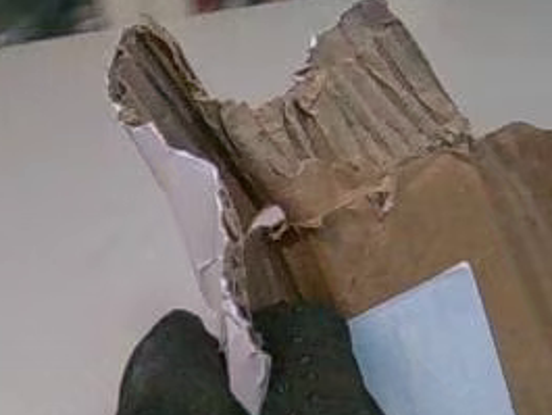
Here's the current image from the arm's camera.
Can you tell how far the spot at pixel 421,305 is from the camera? [centimetres] Return JSON.

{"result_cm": 12.2}

how far is the torn cardboard scrap at 469,253 from the spot at pixel 219,378 in real life
[centimetres] Return JSON.

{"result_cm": 6.0}

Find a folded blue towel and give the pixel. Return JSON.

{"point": null}

